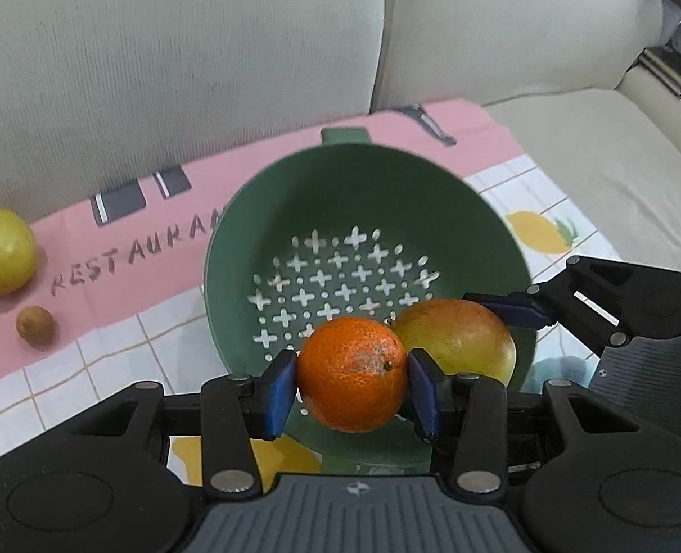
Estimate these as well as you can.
| est. distance pixel (434,59) to the beige sofa seat at (608,166) | 30 cm |
| range delta the cloth at (130,334) minus the mango at (462,340) | 7 cm |
| distance camera to the beige sofa seat at (608,166) | 50 cm |
| depth of pixel (585,317) | 16 cm |
| the green colander at (355,188) or pixel (211,175) farther away | Pixel (211,175) |
| range to pixel (416,539) | 5 cm |
